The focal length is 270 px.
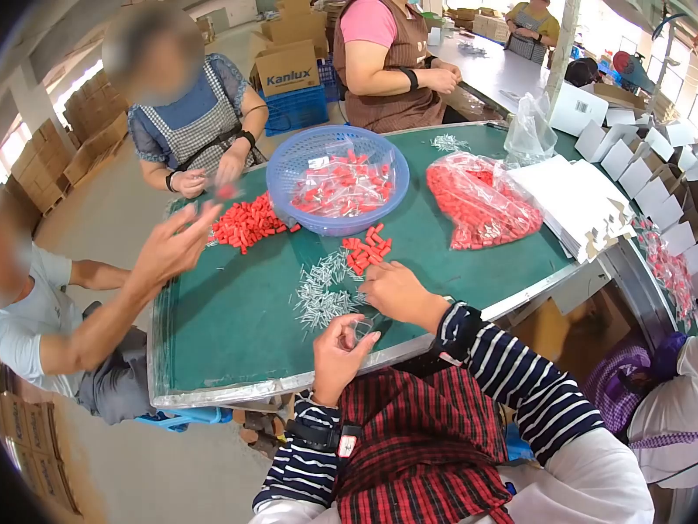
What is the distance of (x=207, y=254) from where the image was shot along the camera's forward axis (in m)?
0.546

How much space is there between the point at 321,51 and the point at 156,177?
6.372ft

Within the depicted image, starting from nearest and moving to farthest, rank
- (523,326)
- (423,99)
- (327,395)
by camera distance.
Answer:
(327,395) → (423,99) → (523,326)

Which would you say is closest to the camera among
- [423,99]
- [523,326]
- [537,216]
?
[537,216]

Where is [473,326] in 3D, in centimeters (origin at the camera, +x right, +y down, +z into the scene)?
(16.0, 8.6, 31.4)

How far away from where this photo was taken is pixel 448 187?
21.46 inches

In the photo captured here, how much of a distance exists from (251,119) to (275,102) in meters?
1.196

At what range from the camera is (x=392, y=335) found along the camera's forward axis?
0.427m

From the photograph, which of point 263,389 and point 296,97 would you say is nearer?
point 263,389

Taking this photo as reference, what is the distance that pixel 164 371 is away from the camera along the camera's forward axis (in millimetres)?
410

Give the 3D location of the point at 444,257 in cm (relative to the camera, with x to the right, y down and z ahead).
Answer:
(18.4, -0.8, 49.3)

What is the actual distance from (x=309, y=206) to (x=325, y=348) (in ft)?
0.954

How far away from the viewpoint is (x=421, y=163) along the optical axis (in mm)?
652

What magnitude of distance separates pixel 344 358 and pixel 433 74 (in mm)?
833

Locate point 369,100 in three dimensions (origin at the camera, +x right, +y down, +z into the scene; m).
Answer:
(0.064, -0.548, 0.795)

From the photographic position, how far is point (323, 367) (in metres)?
0.349

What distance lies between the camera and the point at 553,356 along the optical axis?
0.984 metres

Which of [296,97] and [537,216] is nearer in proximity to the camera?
[537,216]

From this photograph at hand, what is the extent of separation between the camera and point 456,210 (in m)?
0.512

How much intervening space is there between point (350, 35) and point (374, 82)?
17.8 cm

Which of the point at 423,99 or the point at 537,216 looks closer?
the point at 537,216

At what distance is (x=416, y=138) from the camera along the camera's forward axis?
0.720 m

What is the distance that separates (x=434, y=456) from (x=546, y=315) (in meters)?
1.145
